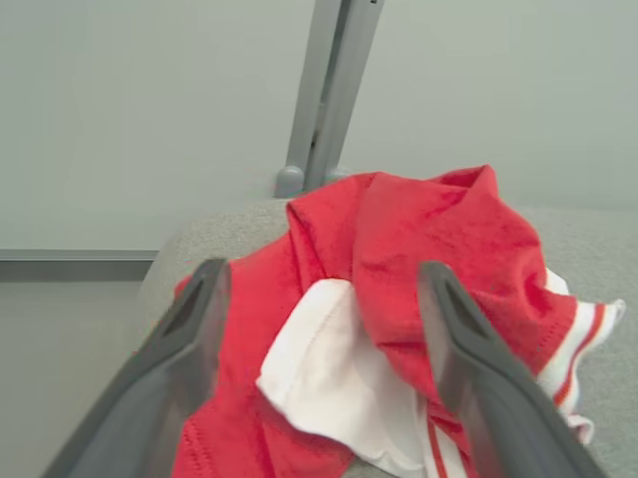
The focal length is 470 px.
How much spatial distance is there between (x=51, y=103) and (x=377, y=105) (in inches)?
16.01

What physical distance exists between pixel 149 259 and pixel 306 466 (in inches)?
22.55

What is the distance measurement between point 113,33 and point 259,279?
0.40 meters

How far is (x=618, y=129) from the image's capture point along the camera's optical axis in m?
0.76

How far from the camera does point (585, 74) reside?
68.3 centimetres

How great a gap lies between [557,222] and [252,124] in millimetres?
379

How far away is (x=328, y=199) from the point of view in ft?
0.99

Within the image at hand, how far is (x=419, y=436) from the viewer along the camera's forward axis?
21.3 centimetres

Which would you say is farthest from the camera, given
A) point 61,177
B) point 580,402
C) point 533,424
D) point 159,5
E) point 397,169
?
point 397,169

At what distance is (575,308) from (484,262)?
0.131 feet

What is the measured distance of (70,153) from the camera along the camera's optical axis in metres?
0.58

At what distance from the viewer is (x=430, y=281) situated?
101 mm

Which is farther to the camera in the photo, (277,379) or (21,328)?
(21,328)

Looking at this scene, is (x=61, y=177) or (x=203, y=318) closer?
(x=203, y=318)

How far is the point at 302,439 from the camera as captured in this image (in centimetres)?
20.3

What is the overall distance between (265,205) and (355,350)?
19.2 centimetres

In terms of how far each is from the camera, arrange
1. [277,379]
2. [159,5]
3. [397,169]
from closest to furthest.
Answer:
1. [277,379]
2. [159,5]
3. [397,169]

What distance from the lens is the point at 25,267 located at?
71.5 centimetres

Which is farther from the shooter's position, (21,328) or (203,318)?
(21,328)

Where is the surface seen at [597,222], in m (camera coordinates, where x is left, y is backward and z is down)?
(-0.262, -0.447, -0.016)

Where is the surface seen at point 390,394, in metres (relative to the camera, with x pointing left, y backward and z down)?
(-0.033, -0.220, 0.073)

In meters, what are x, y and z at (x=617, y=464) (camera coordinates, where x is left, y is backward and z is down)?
(-0.145, -0.229, 0.110)

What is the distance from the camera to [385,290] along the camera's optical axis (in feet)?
0.70
